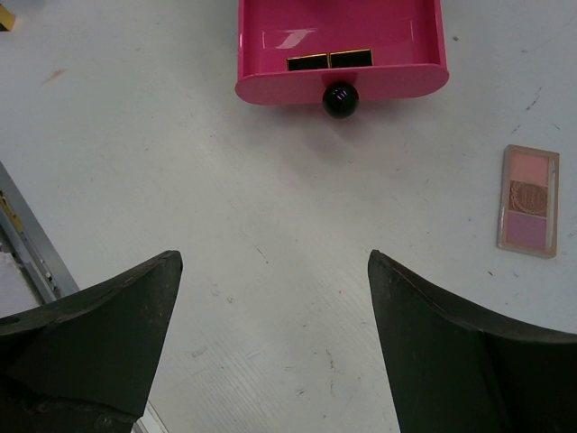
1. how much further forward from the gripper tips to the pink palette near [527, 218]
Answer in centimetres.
12.4 cm ahead.
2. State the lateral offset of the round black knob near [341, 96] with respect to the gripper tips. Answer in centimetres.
Probably 4.8 cm to the right.
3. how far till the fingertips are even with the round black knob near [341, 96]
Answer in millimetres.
Around 179 mm to go.
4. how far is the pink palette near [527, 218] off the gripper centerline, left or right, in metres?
Roughly 0.224 m to the right.
